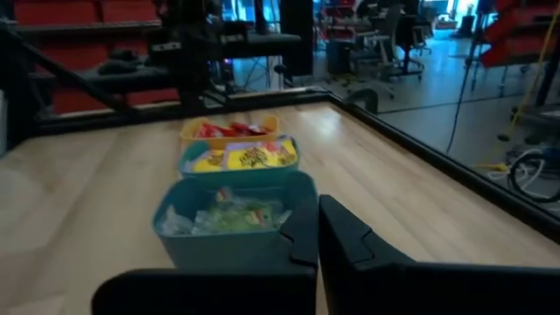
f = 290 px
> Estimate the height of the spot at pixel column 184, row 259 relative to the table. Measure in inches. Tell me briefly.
It's 1.3 inches up.
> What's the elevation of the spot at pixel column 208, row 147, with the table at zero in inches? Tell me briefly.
Its height is 1.9 inches.
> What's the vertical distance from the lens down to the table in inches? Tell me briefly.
The camera is at 8.9 inches.
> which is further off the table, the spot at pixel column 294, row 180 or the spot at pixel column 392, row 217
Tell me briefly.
It's the spot at pixel column 294, row 180.
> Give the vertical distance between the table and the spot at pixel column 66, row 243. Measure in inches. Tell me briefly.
Its height is 0.0 inches.
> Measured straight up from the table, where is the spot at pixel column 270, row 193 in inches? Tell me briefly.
Its height is 1.4 inches.
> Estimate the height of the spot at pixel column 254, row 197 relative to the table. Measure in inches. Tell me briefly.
Its height is 1.3 inches.
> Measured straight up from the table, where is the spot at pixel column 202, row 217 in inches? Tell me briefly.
Its height is 1.7 inches.
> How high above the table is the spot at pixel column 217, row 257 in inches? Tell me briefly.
It's 1.3 inches up.
